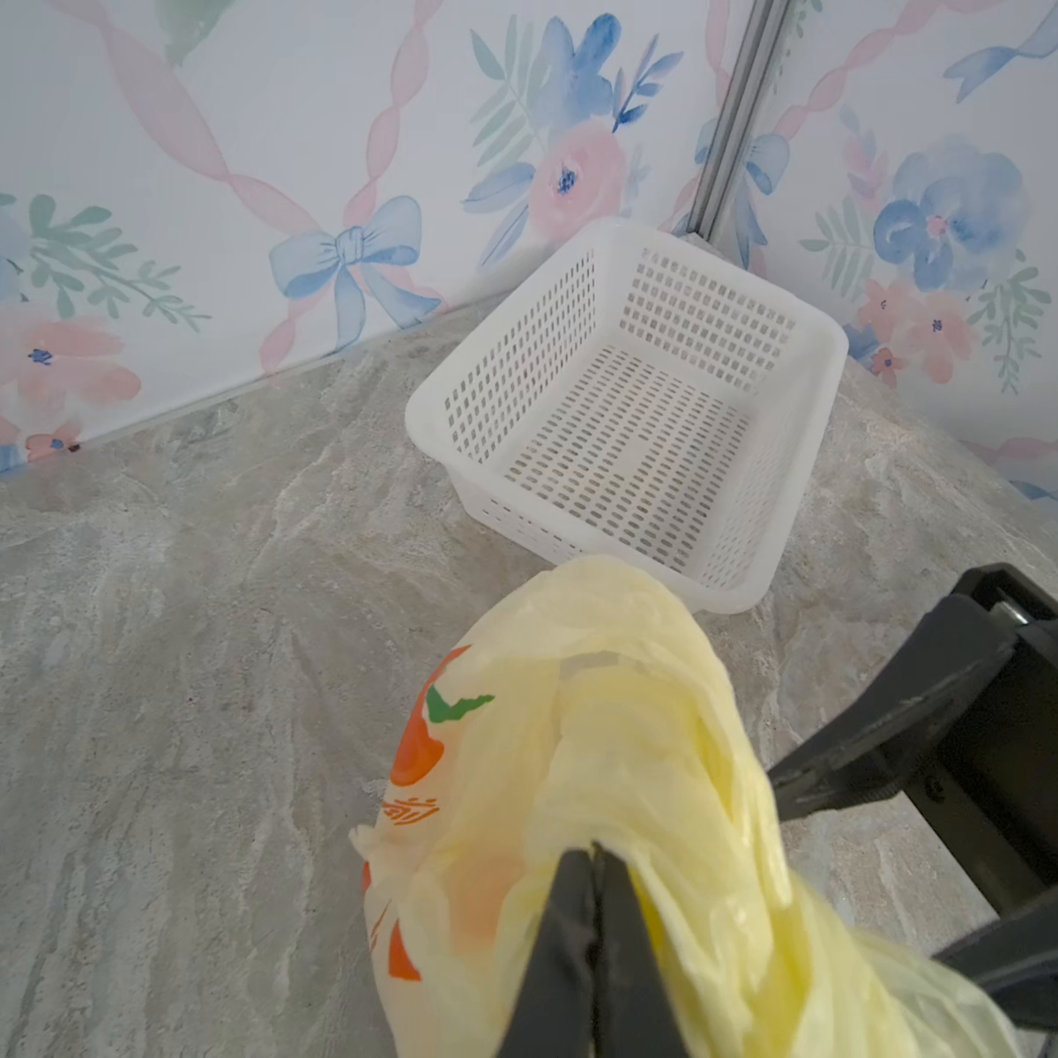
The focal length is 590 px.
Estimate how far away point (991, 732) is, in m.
0.165
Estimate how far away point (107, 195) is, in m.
0.390
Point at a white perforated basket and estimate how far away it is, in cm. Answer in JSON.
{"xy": [519, 385], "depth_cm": 50.8}
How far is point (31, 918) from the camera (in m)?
0.300
